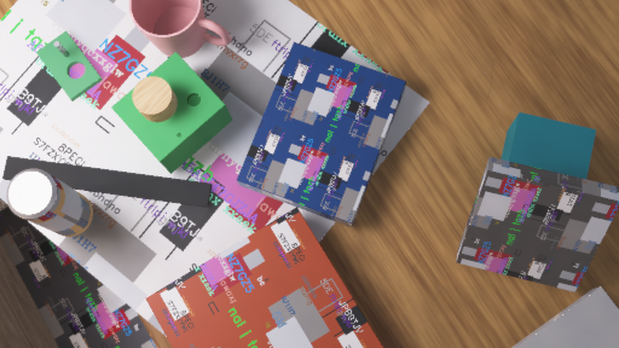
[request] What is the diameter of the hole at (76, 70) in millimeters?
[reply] roughly 23 millimetres
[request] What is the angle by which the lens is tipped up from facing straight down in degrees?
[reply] roughly 13°
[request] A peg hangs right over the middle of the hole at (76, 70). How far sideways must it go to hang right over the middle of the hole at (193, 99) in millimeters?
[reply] roughly 166 millimetres
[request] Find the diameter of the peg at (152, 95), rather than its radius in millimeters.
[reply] roughly 43 millimetres
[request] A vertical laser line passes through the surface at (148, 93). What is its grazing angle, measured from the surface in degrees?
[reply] roughly 90°
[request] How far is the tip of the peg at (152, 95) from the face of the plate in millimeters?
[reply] roughly 32 millimetres
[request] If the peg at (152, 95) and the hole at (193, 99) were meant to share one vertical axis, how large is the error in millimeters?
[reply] roughly 41 millimetres
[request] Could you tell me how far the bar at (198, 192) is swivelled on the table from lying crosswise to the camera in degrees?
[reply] roughly 8°
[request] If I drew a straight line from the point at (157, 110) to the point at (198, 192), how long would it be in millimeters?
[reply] roughly 118 millimetres
